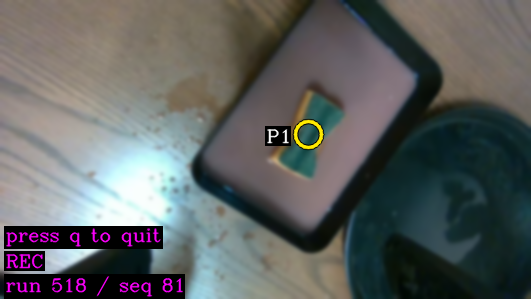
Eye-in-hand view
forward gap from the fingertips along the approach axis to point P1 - 21.8 centimeters
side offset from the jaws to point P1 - right by 4.9 centimeters
